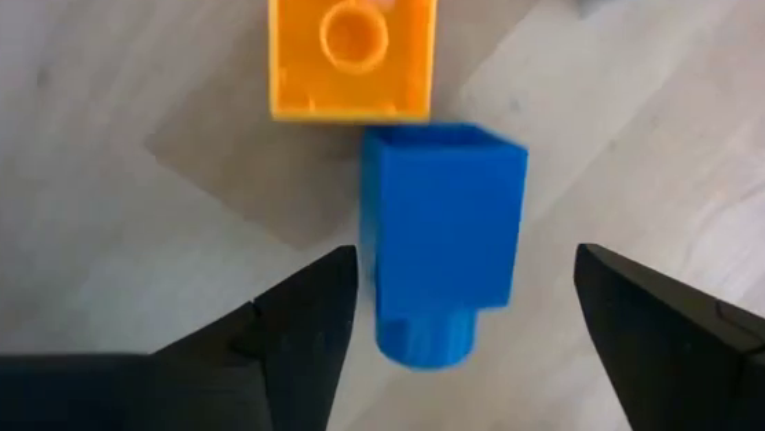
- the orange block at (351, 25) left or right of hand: left
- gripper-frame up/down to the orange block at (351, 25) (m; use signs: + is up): 0.05
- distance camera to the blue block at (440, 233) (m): 0.09
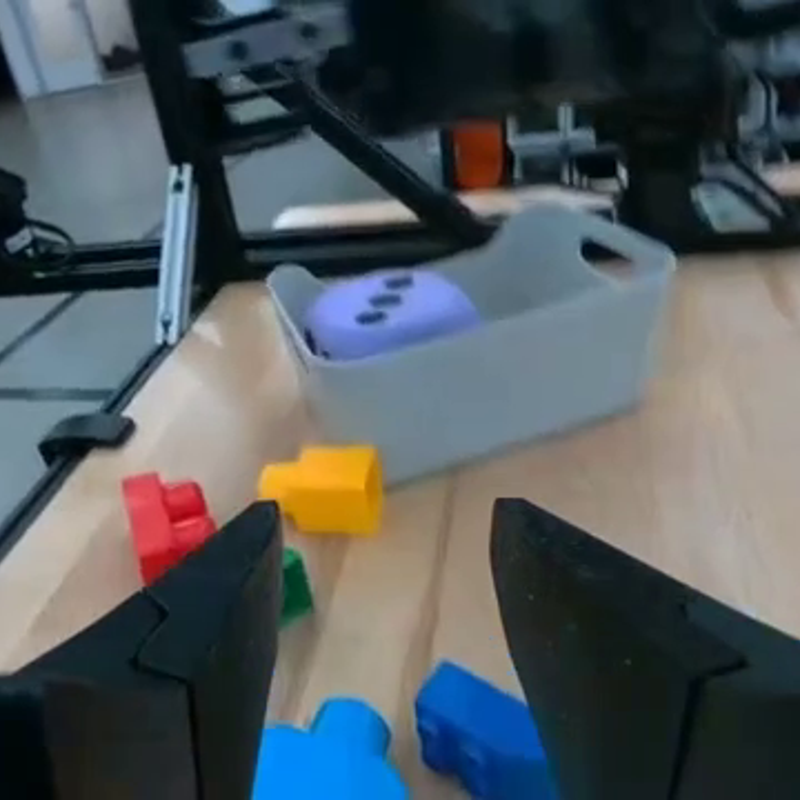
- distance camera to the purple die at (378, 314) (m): 0.36
